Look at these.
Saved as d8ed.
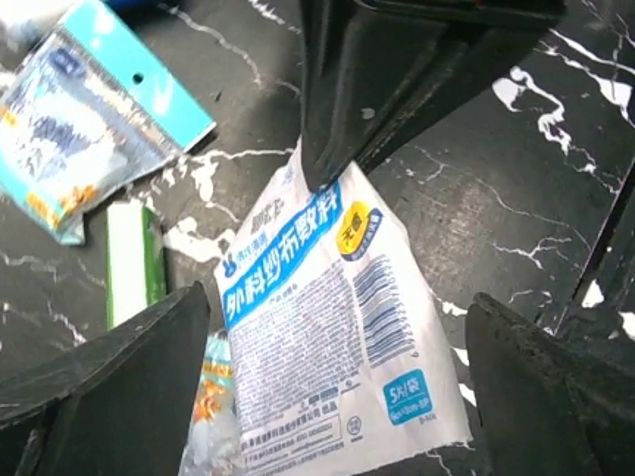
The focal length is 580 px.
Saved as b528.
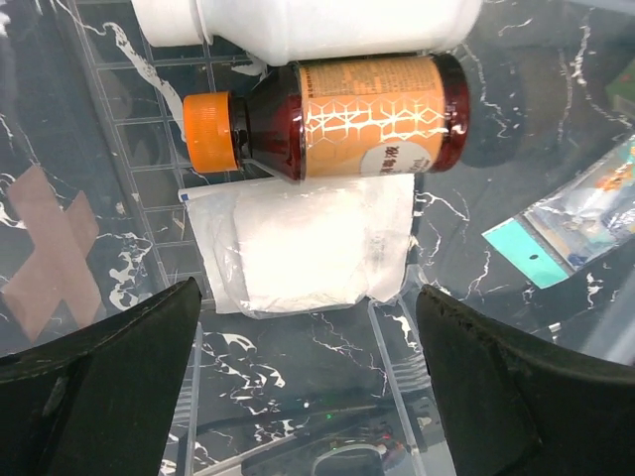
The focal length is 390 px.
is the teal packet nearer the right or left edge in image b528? right
